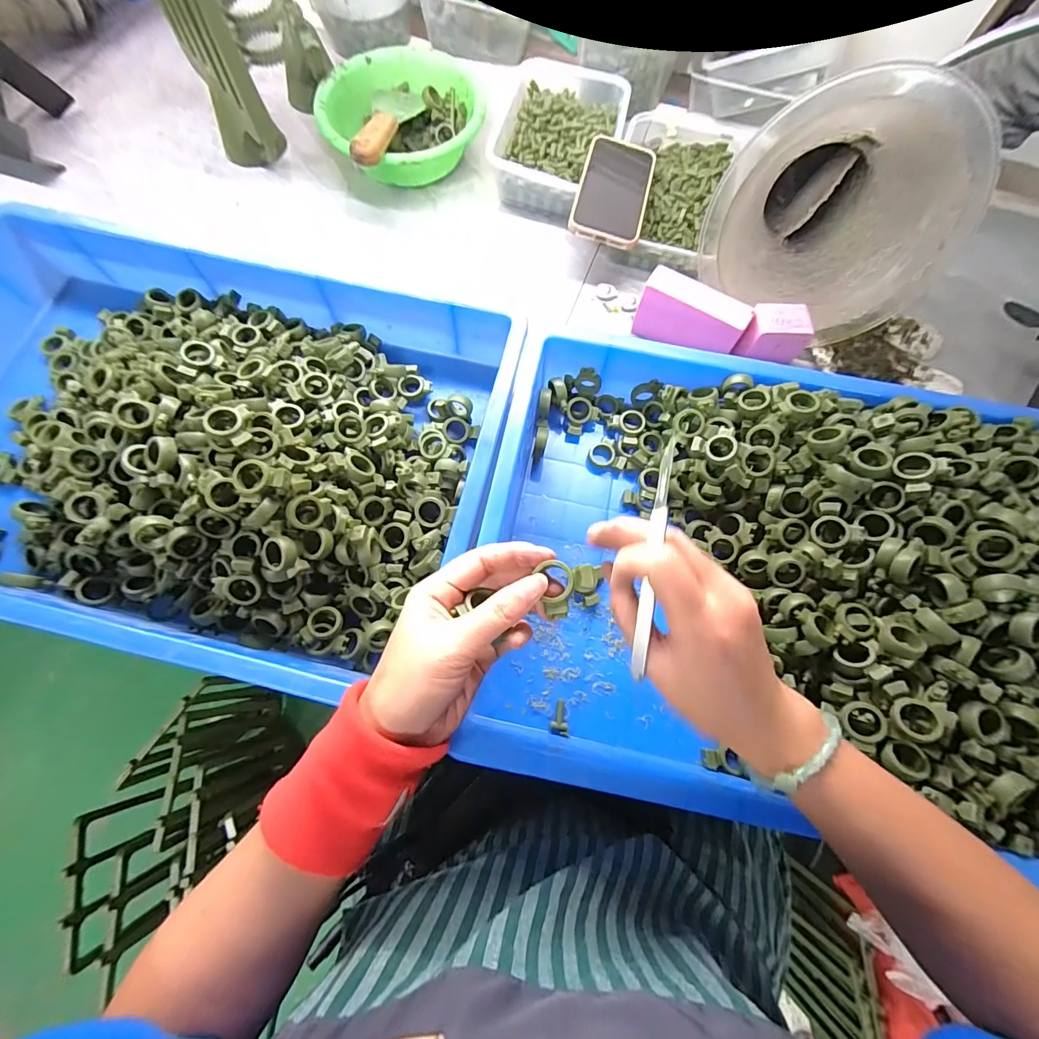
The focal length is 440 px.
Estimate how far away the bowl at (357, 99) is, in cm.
56.1
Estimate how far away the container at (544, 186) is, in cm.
57.3
